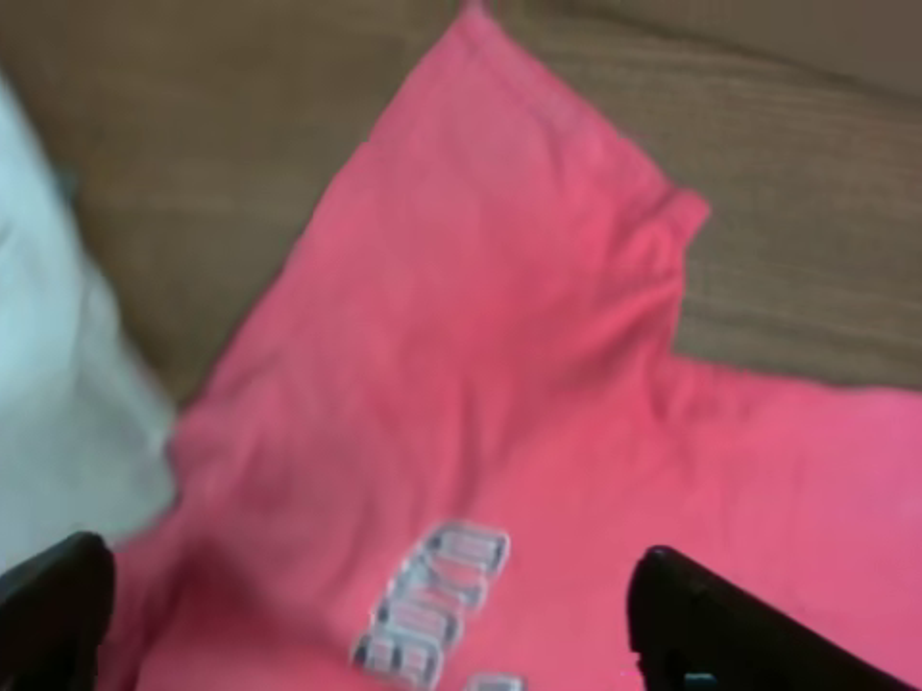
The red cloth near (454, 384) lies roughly 24.3 cm from the fingertips.
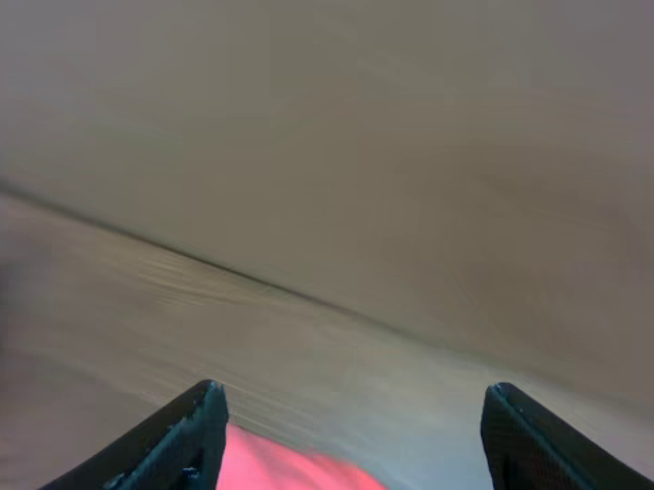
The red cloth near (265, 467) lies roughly 35.0 cm from the fingertips.
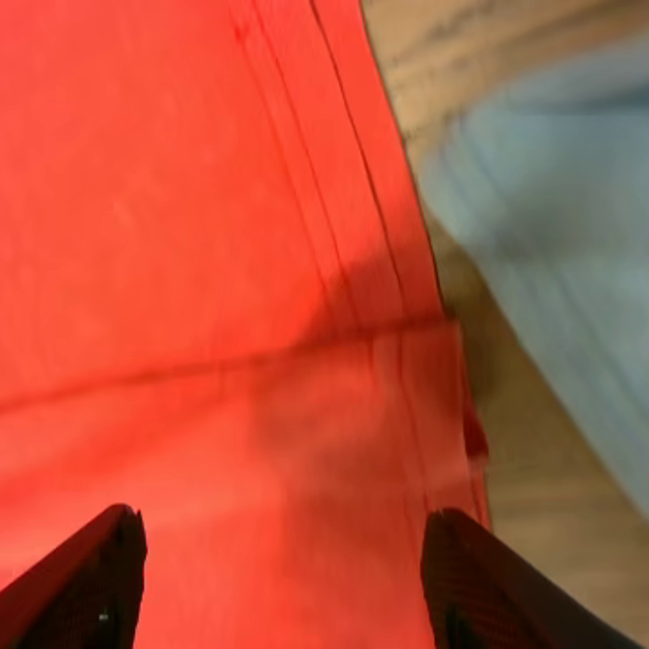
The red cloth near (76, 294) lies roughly 10.6 cm from the fingertips.
